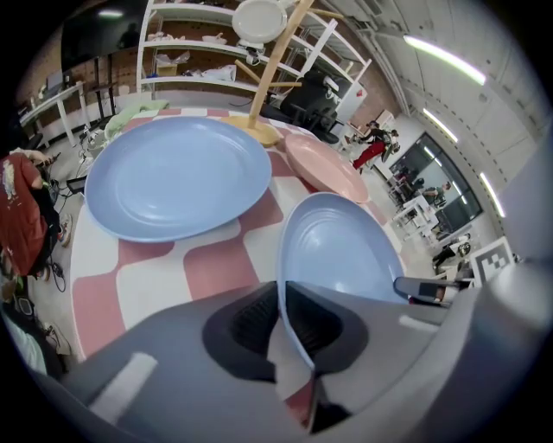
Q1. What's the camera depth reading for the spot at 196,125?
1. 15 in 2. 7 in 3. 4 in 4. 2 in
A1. 2. 7 in

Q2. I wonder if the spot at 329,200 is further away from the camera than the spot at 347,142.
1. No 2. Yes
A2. 1. No

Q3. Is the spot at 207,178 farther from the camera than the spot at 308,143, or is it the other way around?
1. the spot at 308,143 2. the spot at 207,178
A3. 1. the spot at 308,143

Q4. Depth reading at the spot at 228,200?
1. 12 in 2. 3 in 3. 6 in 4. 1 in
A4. 3. 6 in

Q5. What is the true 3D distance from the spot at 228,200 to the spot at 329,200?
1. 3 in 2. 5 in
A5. 2. 5 in

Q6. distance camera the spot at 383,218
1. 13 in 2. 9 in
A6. 1. 13 in

